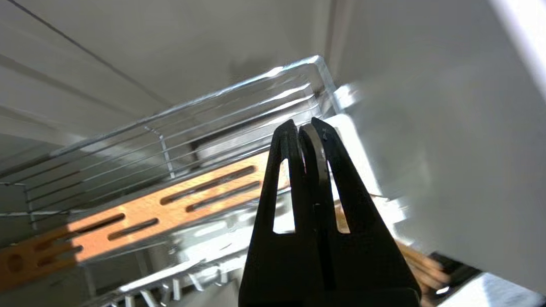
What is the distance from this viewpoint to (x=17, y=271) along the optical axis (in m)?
0.325

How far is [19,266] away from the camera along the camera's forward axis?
326mm

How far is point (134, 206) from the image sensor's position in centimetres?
32.2

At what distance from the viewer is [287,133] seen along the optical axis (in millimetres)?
130

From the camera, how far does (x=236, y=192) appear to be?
12.41 inches

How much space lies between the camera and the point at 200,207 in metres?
0.316

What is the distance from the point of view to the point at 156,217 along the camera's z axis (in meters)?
0.319

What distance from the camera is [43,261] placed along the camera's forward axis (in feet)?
1.066
